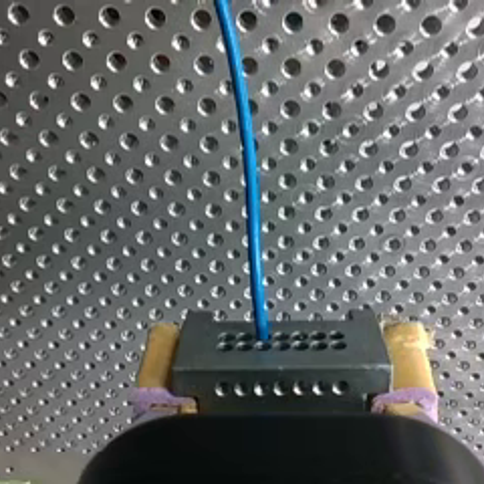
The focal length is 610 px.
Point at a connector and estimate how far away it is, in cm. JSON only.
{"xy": [277, 357], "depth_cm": 11.3}
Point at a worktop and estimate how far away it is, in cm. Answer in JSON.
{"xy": [1, 202], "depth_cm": 32.9}
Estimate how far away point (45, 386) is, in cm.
42.7
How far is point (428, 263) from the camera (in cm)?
34.9
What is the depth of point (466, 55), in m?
0.273
